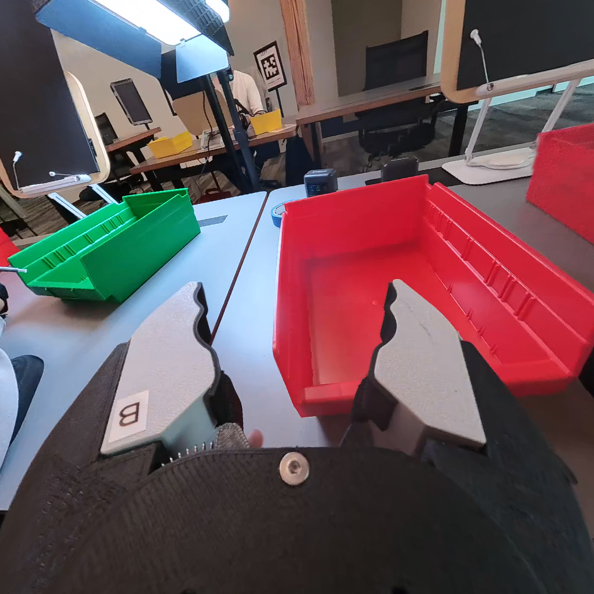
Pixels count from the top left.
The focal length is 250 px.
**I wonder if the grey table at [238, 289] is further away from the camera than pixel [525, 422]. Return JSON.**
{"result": true}

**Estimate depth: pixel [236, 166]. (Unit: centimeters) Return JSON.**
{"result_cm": 147.8}

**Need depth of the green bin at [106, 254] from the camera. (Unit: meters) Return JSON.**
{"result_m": 0.411}

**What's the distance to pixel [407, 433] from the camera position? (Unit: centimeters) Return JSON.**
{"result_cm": 6.3}

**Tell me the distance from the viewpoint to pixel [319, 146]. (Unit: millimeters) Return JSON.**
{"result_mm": 1889}

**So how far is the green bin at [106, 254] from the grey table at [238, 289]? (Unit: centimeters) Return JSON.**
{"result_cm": 22.4}

